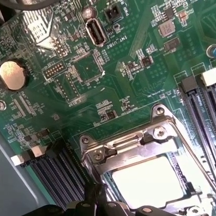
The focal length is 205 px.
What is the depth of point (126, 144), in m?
0.14
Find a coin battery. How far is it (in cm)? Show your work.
Position in the image: (11, 75)
Edge pixels: (2, 64), (23, 86)
Span in pixels = √((23 − 2)² + (86 − 64)²) = 30 px
Physical span ≈ 2.1 cm
Depth = focal length × physical span ÷ span in pixels = 205 × 2.1 ÷ 30 = 14.3 cm
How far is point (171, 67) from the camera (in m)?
0.12
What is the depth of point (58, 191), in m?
0.18
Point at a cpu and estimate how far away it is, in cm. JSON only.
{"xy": [146, 179], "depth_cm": 14.7}
